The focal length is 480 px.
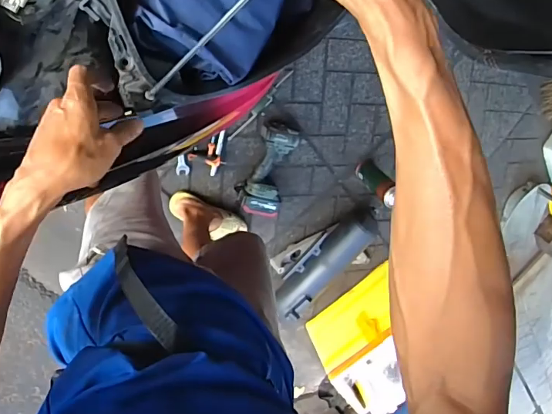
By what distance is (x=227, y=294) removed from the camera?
1.791 feet

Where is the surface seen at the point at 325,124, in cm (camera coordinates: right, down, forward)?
(15.1, -23.2, 138.9)

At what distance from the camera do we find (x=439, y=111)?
273mm

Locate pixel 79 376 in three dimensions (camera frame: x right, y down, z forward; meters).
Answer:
(-0.169, 0.162, 0.396)

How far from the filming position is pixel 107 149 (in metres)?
0.367

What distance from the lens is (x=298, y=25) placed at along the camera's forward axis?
59.9 cm

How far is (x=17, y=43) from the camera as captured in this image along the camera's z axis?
1.359 feet

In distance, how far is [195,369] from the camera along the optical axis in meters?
0.406

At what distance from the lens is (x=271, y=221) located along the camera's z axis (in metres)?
1.503

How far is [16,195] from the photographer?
325 millimetres

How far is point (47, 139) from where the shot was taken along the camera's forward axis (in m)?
0.346

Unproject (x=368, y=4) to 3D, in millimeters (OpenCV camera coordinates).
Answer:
(64, -117, 271)
